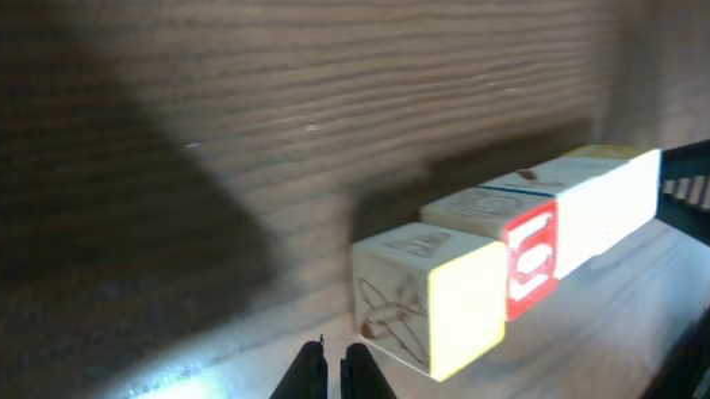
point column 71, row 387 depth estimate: 82 mm
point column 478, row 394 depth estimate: 183 mm
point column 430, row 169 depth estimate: 144 mm
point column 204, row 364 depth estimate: 100 mm
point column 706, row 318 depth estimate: 444 mm
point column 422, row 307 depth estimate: 107 mm
